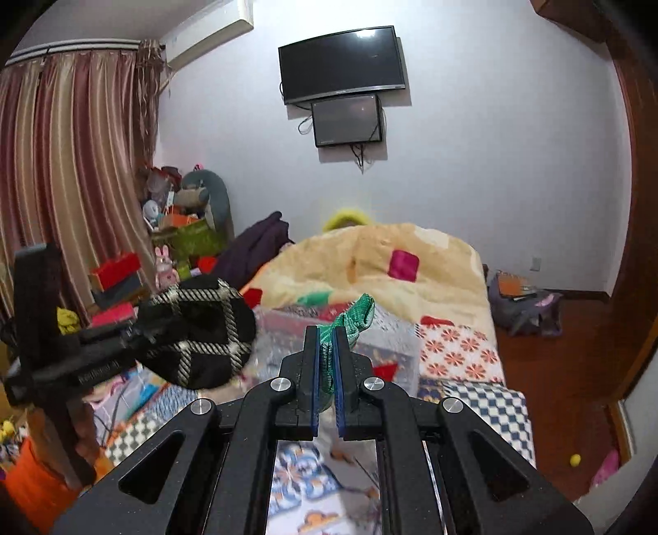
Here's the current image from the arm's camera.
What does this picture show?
It shows a cluttered bedroom with a bed covered in colourful fabrics, two screens on the wall, striped curtains, and a black gripper holding a green cloth in front.
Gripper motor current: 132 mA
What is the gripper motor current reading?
The gripper motor current is 132 mA.
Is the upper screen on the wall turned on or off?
The upper screen looks dark, so it appears to be off.
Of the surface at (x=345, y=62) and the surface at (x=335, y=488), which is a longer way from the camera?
the surface at (x=345, y=62)
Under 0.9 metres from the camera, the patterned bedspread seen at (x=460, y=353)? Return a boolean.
true
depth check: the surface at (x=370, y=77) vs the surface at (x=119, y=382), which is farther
the surface at (x=370, y=77)
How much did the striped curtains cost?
I can't tell the price of the curtains from a photo.
